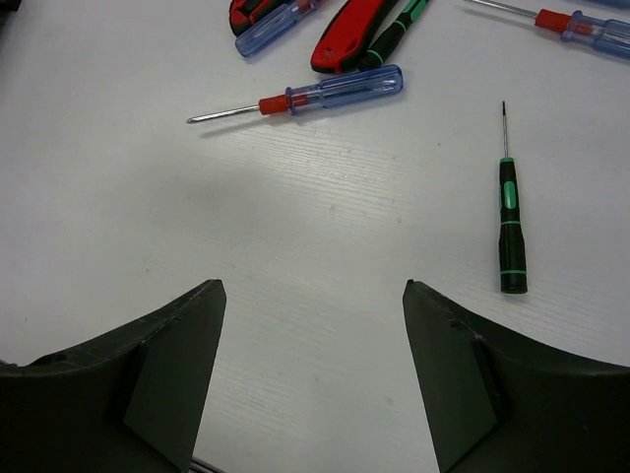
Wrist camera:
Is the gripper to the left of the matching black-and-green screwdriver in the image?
yes
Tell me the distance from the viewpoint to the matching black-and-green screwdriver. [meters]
0.265 meters
